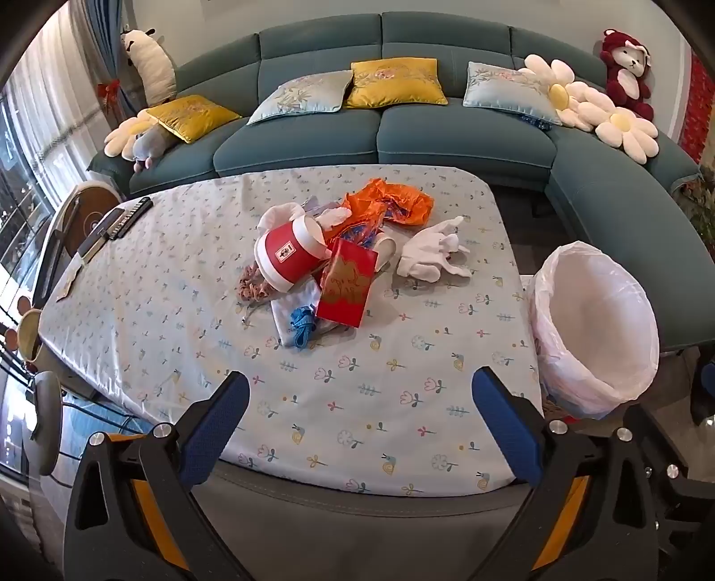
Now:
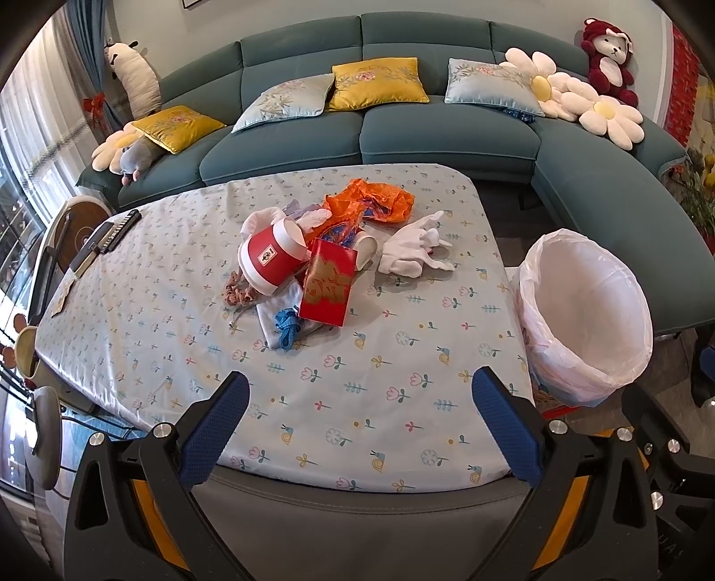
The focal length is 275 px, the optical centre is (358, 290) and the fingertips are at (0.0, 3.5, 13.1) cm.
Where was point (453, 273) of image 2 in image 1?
[470, 280]
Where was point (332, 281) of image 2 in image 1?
[351, 282]
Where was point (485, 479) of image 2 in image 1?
[492, 486]
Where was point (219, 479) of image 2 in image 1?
[226, 476]
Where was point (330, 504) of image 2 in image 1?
[338, 505]
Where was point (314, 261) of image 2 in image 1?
[333, 260]
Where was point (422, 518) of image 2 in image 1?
[430, 522]
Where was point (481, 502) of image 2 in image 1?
[487, 508]
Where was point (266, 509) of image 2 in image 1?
[273, 508]
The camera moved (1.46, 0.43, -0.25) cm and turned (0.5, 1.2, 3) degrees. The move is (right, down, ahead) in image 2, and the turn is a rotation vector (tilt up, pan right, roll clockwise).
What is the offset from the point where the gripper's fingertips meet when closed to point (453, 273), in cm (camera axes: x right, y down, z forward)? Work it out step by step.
Match in image 1: (470, 280)
Lens distortion: too large to triangulate
Depth by eye: about 36.0 cm
Right of the camera: about 13.0 cm
Down from the camera: about -2.2 cm
From the fingertips = (right, down, depth) - fingertips = (13.0, -2.2, 36.0) - (0.0, 3.5, 13.1) = (13.0, -5.7, 22.9) cm
Between the fingers? no
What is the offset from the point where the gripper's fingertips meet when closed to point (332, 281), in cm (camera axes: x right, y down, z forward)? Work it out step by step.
Match in image 1: (351, 282)
Lens distortion: small
Without the rotation = (351, 282) rotated by (-0.5, -1.2, -3) degrees = (345, 285)
Shift in x = 345 - 332 = 13 px
Pixels from centre = 345 - 358 = -13 px
Depth = (focal length * move right - pixels from centre * move ahead) / shift = (275 * 1.46 - (-13) * (-0.25)) / 13 = (401.5 - 3.25) / 13 = 398.25 / 13 = 30.6 cm
Right of the camera = (x - centre x) * depth / focal length = (332 - 358) * 30.6 / 275 = -2.9 cm
Down from the camera = (y - centre y) * depth / focal length = (281 - 290) * 30.6 / 275 = -1.0 cm
From the fingertips = (right, down, depth) - fingertips = (-2.9, -1.0, 30.6) - (0.0, 3.5, 13.1) = (-2.9, -4.5, 17.5) cm
Between the fingers? no
